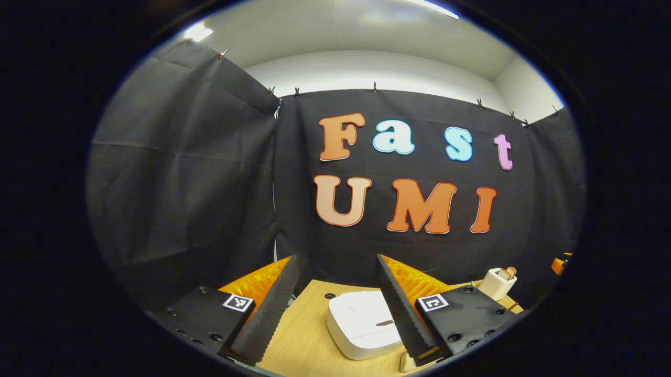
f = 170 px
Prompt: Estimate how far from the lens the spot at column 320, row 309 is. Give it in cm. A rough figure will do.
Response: 57 centimeters from the camera.

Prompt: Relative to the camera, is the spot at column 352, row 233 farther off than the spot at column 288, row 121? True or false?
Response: false

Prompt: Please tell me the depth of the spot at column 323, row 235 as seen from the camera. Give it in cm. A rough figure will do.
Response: Around 96 centimeters.

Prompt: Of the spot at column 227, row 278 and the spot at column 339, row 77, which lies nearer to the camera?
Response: The spot at column 227, row 278, I think.

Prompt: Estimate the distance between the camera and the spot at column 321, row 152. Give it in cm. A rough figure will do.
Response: The depth is 96 centimeters.

